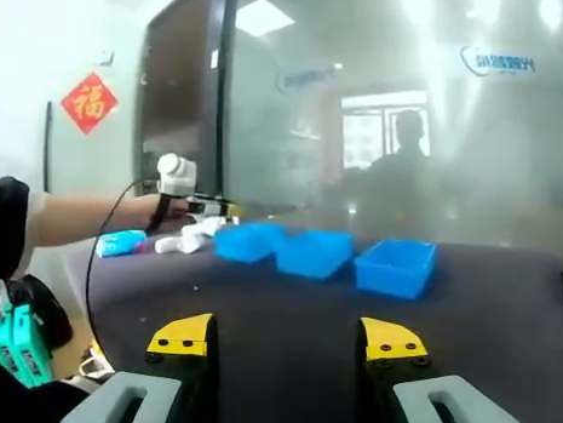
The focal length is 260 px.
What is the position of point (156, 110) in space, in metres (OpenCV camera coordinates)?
(-0.843, -0.660, 1.480)

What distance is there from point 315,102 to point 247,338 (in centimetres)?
73.7

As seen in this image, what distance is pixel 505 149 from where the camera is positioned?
47.4 centimetres

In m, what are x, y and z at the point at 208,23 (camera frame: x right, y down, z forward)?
(-0.379, -0.933, 0.998)

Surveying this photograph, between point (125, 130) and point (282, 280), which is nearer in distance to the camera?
point (282, 280)

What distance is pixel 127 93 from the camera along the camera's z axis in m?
1.473

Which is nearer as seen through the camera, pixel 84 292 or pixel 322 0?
pixel 84 292

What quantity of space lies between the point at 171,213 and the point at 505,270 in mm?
680

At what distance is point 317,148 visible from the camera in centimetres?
81.3

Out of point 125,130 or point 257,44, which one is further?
point 125,130

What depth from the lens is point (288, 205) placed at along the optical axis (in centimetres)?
91.6

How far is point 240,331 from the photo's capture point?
0.300 m

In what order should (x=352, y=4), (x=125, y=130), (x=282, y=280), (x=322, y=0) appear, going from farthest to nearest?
(x=125, y=130)
(x=322, y=0)
(x=352, y=4)
(x=282, y=280)

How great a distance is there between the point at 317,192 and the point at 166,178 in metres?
0.528

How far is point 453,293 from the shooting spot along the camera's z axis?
33.8cm

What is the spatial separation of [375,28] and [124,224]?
0.855m

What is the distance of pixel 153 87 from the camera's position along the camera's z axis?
148.2 cm

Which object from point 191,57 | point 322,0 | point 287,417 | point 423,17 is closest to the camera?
point 287,417

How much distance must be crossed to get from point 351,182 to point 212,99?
0.705 meters

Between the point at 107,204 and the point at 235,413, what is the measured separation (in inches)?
14.37

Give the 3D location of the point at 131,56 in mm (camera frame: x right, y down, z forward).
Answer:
(-1139, -1131, 1412)

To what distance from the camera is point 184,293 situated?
39.7cm

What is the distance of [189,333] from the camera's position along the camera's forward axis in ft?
0.289
